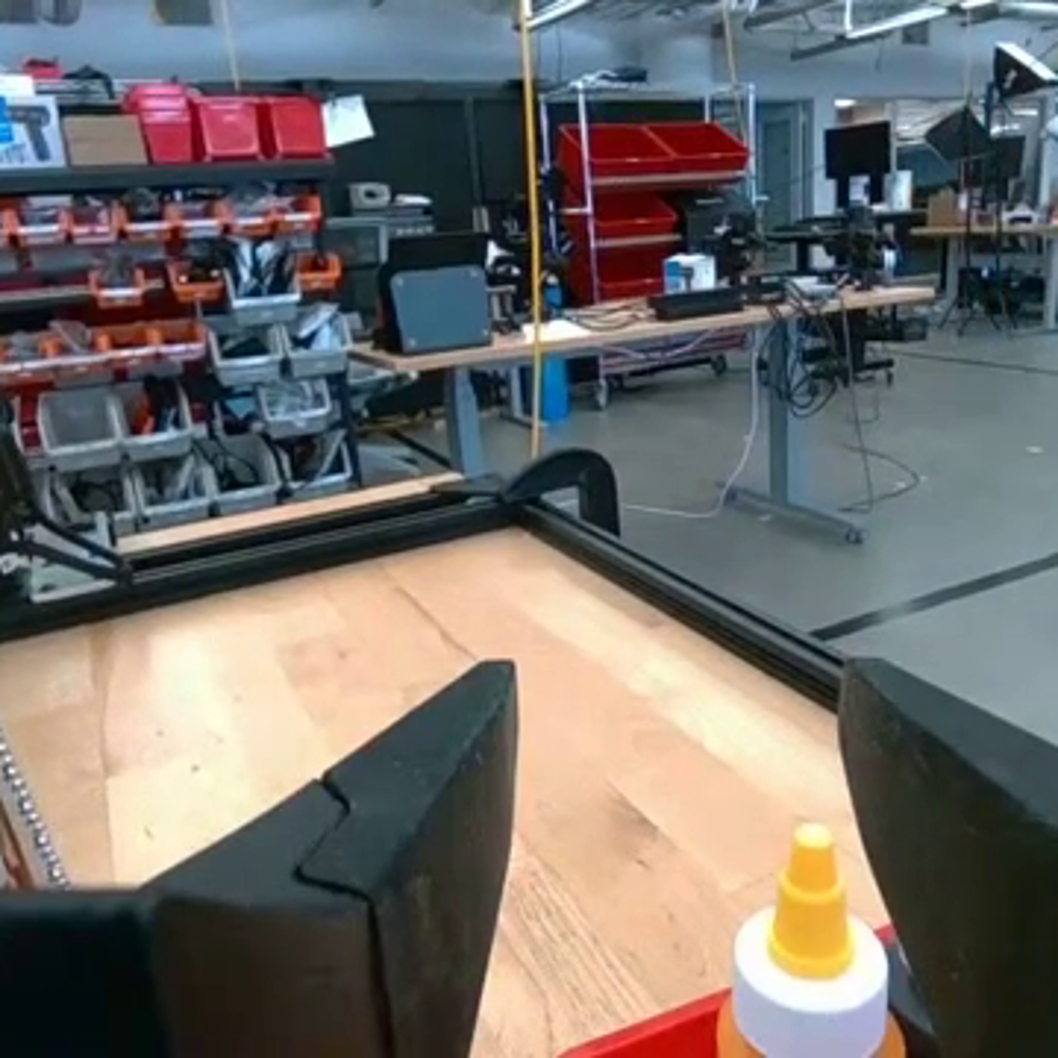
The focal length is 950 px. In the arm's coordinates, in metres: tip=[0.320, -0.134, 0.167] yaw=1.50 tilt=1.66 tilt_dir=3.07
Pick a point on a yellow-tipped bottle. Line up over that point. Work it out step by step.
Yellow-tipped bottle: at (806, 956)
Spot straight below the gripper: below the image
Offset right in the image ≈ 0.022 m
Offset up in the image ≈ 0.037 m
Image right, in the arm's axes = (cos(yaw), sin(yaw)) = (cos(1.50), sin(1.50)) = (0.071, 0.997)
Image up, in the arm's axes = (-sin(yaw), cos(yaw)) = (-0.997, 0.071)
Move = offset right × image right + offset up × image up = 0.022 × (0.071, 0.997) + 0.037 × (-0.997, 0.071) = (-0.035, 0.025) m
Target = tip + move = (0.320, -0.134) + (-0.035, 0.025) = (0.285, -0.109) m
Length of the move = √((-0.035)² + 0.025²) = 0.043 m
Lined up already (within 0.02 m)? 0.043 ≥ 0.02, so no
